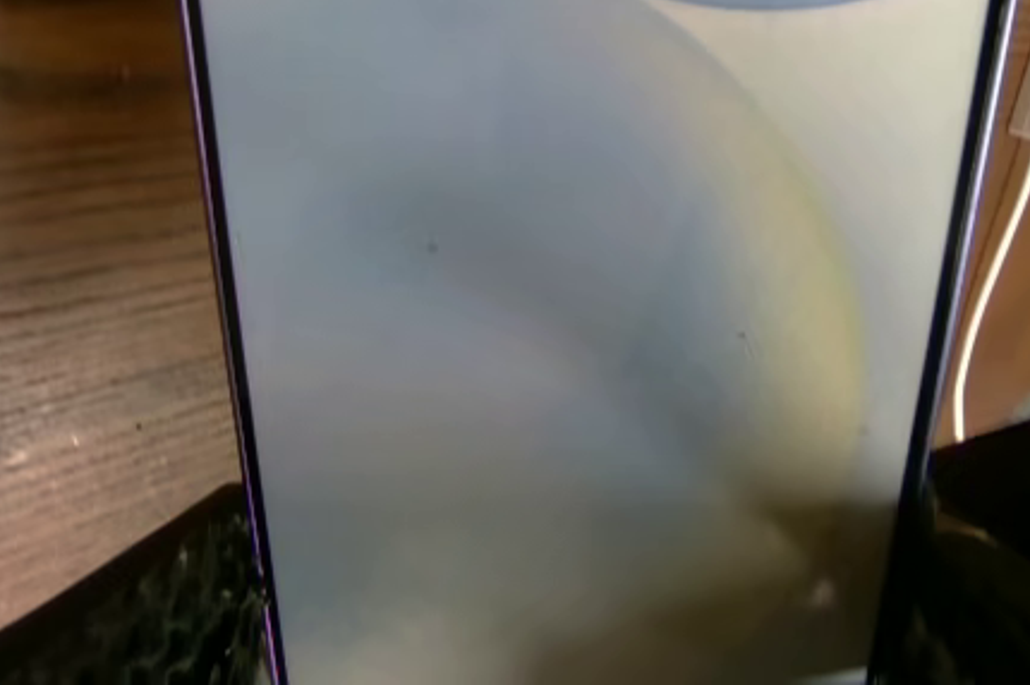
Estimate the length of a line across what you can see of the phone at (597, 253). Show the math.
Real size ≈ 7.4 cm
Edge pixels: (216, 253), (964, 253)
Apparent size = 964 - 216 = 748 px
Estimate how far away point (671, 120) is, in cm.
7.2
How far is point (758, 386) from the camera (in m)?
0.081
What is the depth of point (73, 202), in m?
0.139
